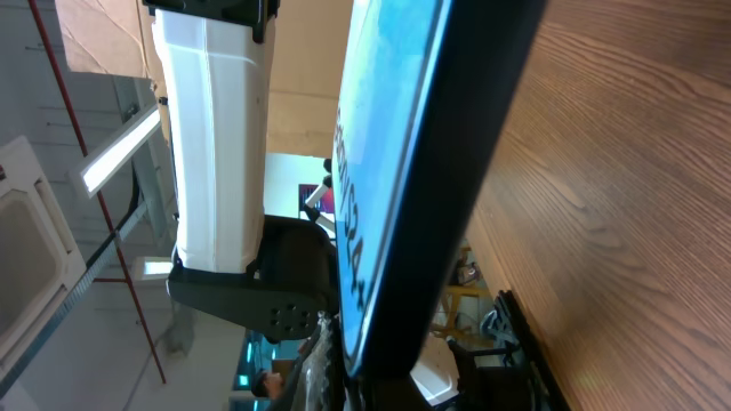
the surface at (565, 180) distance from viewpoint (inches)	18.4
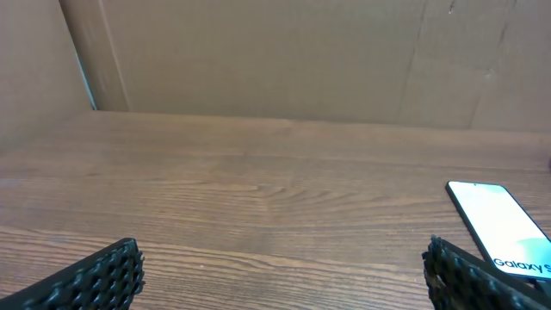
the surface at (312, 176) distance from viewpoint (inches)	17.0
